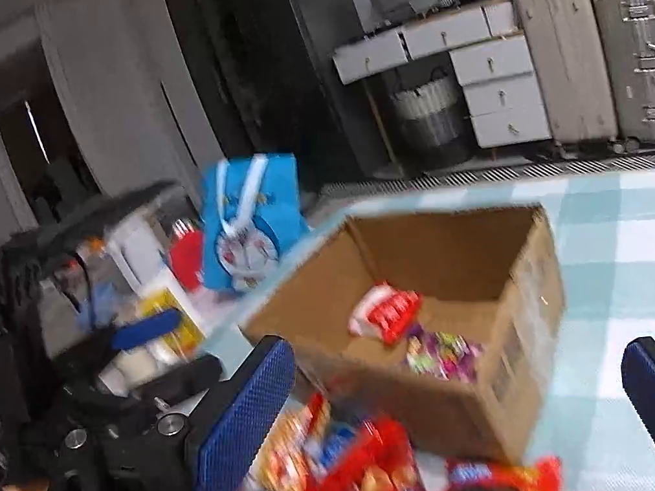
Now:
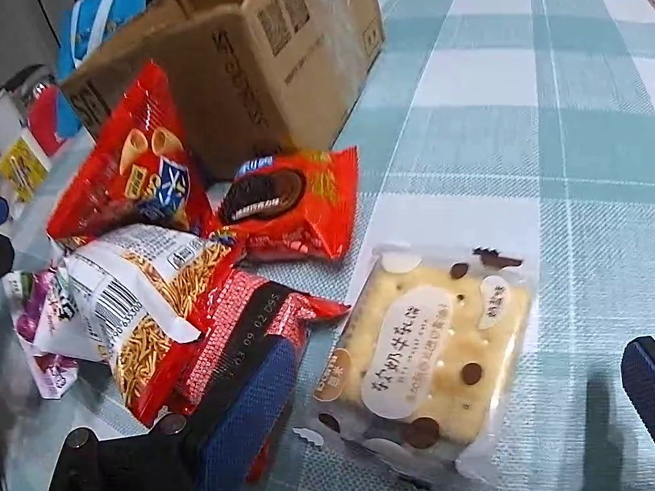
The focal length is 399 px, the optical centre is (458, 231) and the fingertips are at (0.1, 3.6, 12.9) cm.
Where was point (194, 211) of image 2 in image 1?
out of view
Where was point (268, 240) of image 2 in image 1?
out of view
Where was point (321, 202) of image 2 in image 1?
out of view
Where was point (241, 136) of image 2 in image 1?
[455, 441]
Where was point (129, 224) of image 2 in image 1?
out of view
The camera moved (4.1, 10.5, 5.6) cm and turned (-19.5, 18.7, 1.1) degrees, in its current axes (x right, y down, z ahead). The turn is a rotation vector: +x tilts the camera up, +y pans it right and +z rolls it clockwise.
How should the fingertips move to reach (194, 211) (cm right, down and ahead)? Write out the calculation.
Match in image 1: out of view, so can't triangulate
Depth ~ 16.3 cm
Right of the camera ~ -12.9 cm
Down from the camera ~ -0.9 cm
From the fingertips = (right, down, depth) - fingertips = (-12.9, -0.9, 16.3) - (0.1, 3.6, 12.9) = (-13.0, -4.5, 3.4) cm
Would the fingertips close on that exact spot? no
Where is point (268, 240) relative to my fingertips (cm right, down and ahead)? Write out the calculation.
Match in image 1: out of view, so can't triangulate
Depth ~ 16.5 cm
Right of the camera ~ -8.6 cm
Down from the camera ~ 0.4 cm
From the fingertips = (right, down, depth) - fingertips = (-8.6, 0.4, 16.5) - (0.1, 3.6, 12.9) = (-8.7, -3.2, 3.6) cm
Would the fingertips close on that exact spot? no
